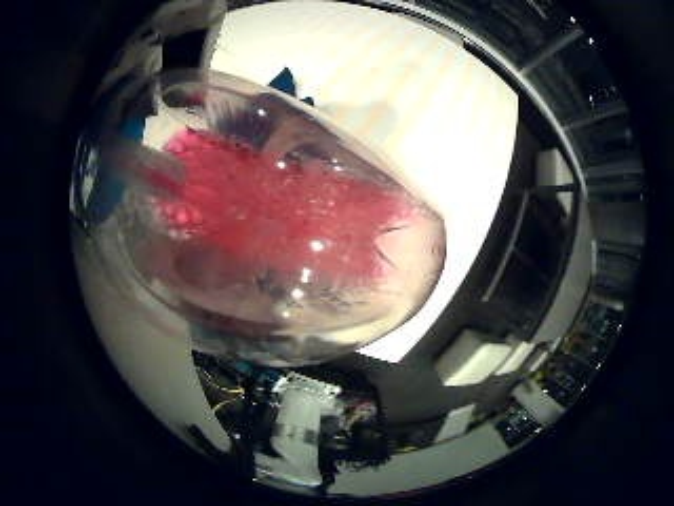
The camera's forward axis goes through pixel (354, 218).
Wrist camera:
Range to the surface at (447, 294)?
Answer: Around 11.7 inches
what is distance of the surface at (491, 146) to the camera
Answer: Around 12.1 inches
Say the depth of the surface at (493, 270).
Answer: Around 36.8 inches
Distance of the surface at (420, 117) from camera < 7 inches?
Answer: No
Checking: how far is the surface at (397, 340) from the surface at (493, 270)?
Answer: Around 45.7 inches
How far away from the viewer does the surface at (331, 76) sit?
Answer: Around 11.8 inches
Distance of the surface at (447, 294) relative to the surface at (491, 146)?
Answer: Around 14.7 inches
